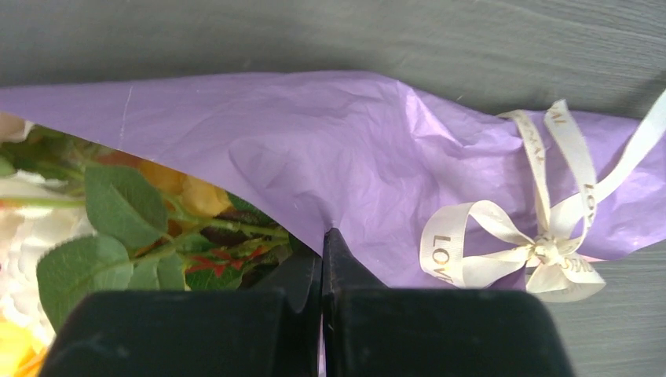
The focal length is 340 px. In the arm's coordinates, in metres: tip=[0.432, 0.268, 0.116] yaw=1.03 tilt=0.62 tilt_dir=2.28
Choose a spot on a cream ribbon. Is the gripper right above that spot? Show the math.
Cream ribbon: at (565, 280)
Going straight down, the gripper lands at: (293, 179)
Gap right in the picture: about 0.168 m
Gap up in the picture: about -0.060 m
Picture right, in the arm's axes = (cos(yaw), sin(yaw)) = (cos(1.03), sin(1.03)) = (0.515, 0.857)
Picture up, in the arm's axes = (-sin(yaw), cos(yaw)) = (-0.857, 0.515)
Move = gap right * picture right + gap up * picture up = 0.168 * (0.515, 0.857) + (-0.060) * (-0.857, 0.515) = (0.138, 0.113) m
Goal = tip + move = (0.432, 0.268) + (0.138, 0.113) = (0.570, 0.381) m
Length of the move = sqrt(0.138^2 + 0.113^2) = 0.178 m
Lined up (within 0.02 m)? 0.178 >= 0.02, so no
